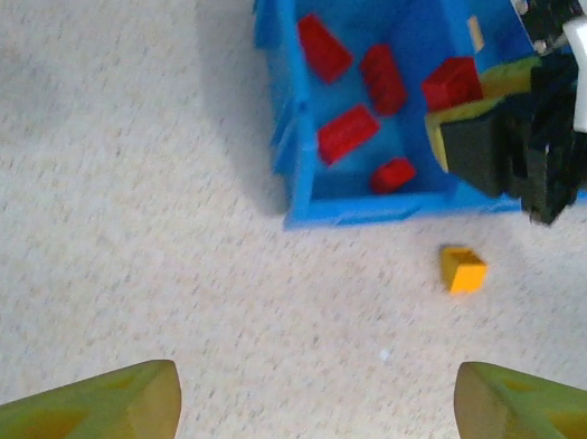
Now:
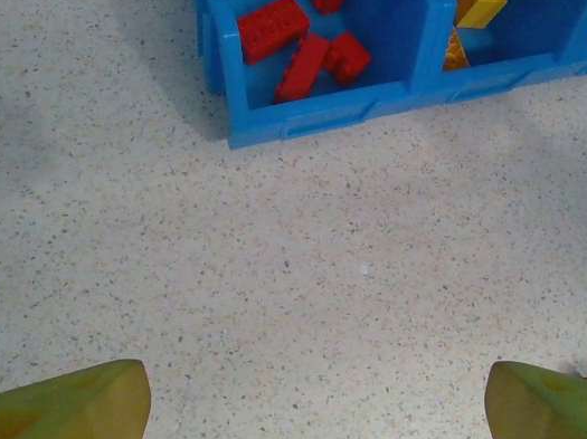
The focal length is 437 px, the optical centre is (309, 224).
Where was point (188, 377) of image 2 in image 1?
[212, 431]
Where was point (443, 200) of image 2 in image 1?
[464, 301]
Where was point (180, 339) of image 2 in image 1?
[211, 394]
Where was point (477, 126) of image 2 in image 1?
[504, 236]
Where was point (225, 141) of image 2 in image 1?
[280, 220]
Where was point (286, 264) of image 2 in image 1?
[316, 339]
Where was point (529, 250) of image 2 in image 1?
[538, 360]
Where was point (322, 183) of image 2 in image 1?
[358, 269]
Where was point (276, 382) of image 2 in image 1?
out of view
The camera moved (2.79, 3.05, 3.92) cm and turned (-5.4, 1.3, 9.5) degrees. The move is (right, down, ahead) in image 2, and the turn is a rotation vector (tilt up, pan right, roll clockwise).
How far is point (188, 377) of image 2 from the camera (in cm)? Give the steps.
Same point in image 1: (212, 431)
Lens distortion: small
Corrected for the turn = (212, 431) rotated by (5.4, -1.3, -9.5) degrees = (237, 397)
Shift in x = 237 - 188 = 49 px
Pixels from centre = 237 - 309 = -72 px
Depth = (focal length × move right - pixels from centre × move ahead) / shift = (437 × 2.79 - (-72) × 3.92) / 49 = (1219.23 - (-282.24)) / 49 = 1501.47 / 49 = 30.6 cm
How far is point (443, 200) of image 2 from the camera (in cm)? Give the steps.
Same point in image 1: (464, 301)
Lens distortion: small
Corrected for the turn = (464, 301) rotated by (5.4, -1.3, -9.5) degrees = (459, 234)
Shift in y = 234 - 200 = 34 px
Pixels from centre = 234 - 224 = 10 px
Depth = (focal length × move down - pixels from centre × move ahead) / shift = (437 × 3.05 - 10 × 3.92) / 34 = (1332.85 - 39.2) / 34 = 1293.65 / 34 = 38.0 cm
